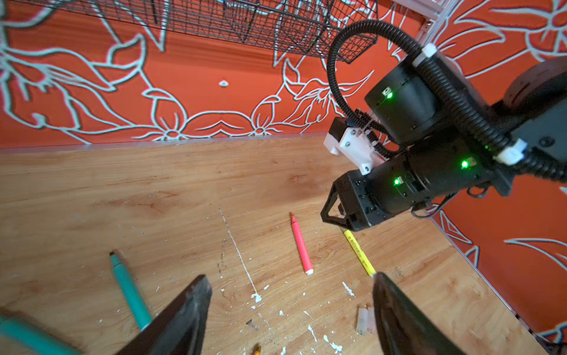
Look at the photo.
Horizontally in the camera view, the space between the yellow pen at 365,261 and the teal pen at 134,300 lies on which side of the yellow pen at 365,261, right or left?
Answer:
left
If a plate must go to the left of both the teal pen at 134,300 and the yellow pen at 365,261 in the image, which one must it go beside, the teal pen at 134,300 or the yellow pen at 365,261?
Answer:
the teal pen
